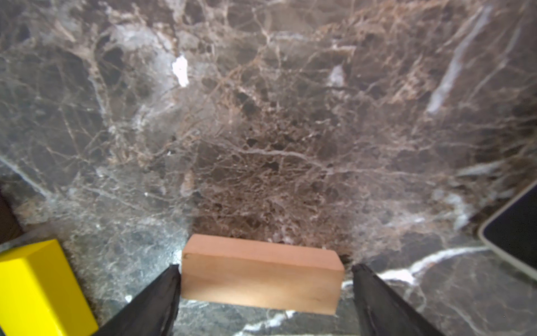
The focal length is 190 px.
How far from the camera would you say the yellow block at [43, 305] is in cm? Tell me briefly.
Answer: The distance from the camera to the yellow block at [43, 305] is 8.9cm.
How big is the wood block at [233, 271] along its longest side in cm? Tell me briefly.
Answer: The span of the wood block at [233, 271] along its longest direction is 7.2cm.
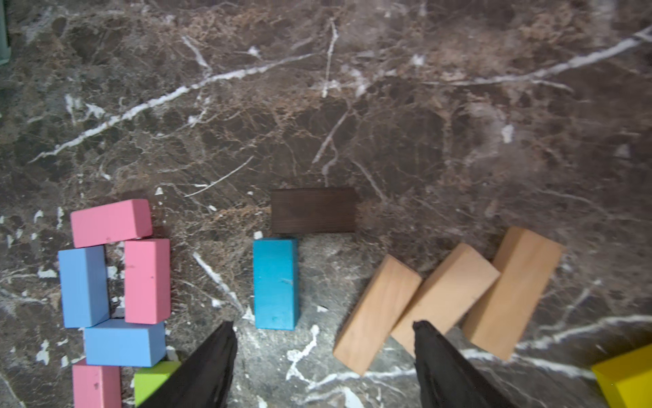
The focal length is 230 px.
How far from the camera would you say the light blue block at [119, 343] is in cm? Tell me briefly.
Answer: The distance from the camera to the light blue block at [119, 343] is 18.1cm.
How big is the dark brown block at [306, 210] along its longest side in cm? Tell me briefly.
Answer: The span of the dark brown block at [306, 210] along its longest direction is 5.9cm.
